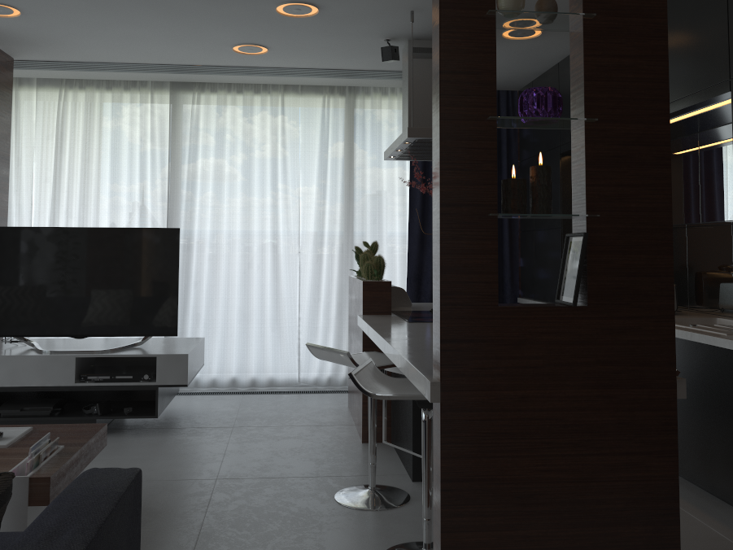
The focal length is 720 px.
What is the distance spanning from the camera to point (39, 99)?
230 inches

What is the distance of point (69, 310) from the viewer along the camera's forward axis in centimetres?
462

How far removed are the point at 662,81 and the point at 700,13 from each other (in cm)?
153

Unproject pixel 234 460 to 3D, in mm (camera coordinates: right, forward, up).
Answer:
(-719, 4025, -1006)

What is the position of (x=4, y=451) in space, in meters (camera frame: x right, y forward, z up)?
(-1.43, 2.91, -0.70)

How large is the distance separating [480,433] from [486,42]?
1.17m

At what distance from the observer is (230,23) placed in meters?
4.32

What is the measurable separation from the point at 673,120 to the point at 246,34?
265cm

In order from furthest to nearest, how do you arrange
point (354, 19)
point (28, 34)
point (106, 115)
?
point (106, 115) > point (28, 34) > point (354, 19)

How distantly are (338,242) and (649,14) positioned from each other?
4.16m

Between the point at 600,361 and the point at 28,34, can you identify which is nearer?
the point at 600,361

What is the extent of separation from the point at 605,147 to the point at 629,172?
10 centimetres

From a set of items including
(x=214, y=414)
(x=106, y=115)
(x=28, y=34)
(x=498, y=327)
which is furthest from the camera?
(x=106, y=115)

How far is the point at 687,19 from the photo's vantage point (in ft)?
11.5

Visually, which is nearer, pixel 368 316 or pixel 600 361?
pixel 600 361

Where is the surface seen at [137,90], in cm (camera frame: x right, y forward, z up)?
(-194, 594, 156)

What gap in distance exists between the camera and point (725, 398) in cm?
334

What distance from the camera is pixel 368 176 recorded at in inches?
243

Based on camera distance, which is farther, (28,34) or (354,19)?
(28,34)

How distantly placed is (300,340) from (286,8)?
2.95 meters

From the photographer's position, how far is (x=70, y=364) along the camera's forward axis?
14.5 ft

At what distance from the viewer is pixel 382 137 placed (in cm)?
617

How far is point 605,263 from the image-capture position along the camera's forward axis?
2.19m
